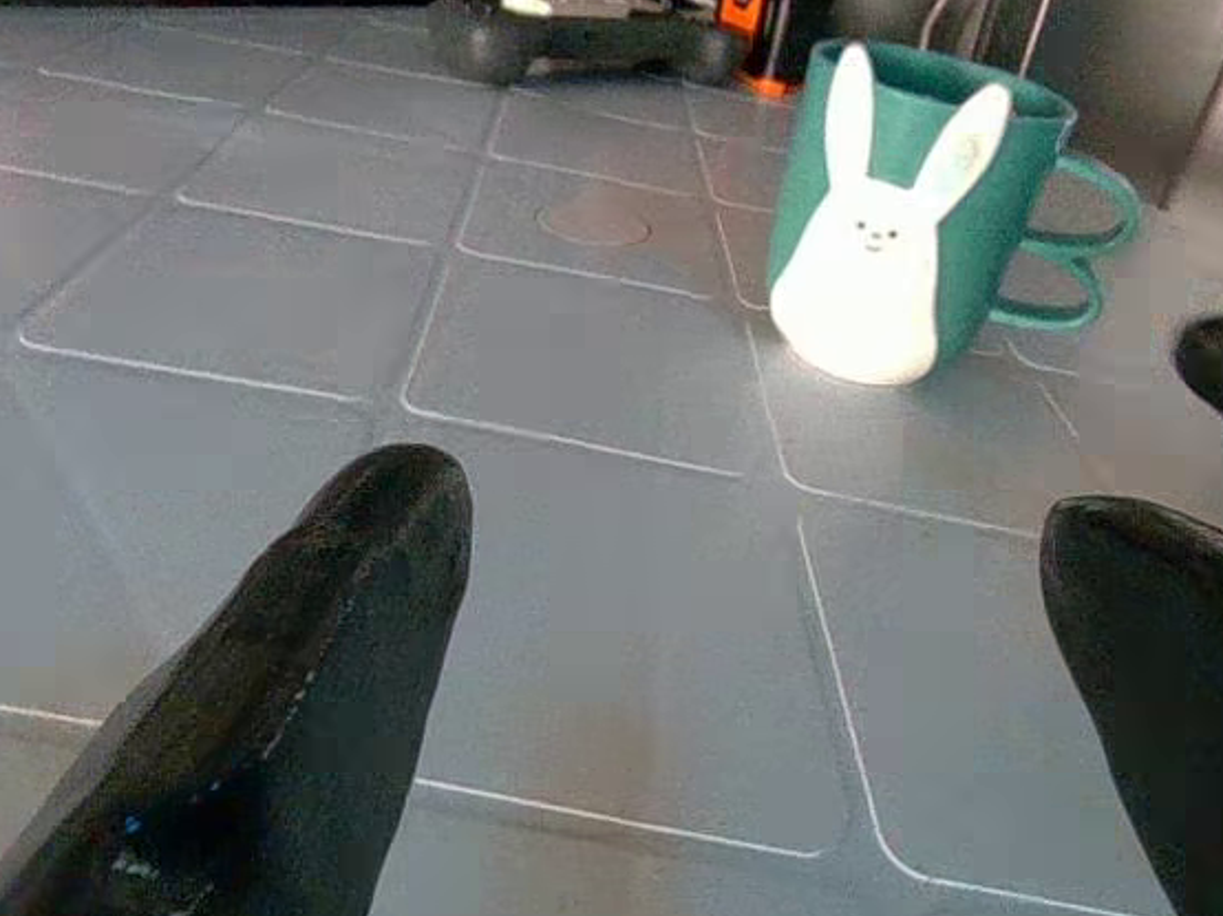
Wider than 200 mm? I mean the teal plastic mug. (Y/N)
N
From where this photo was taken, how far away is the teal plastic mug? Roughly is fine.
257 mm
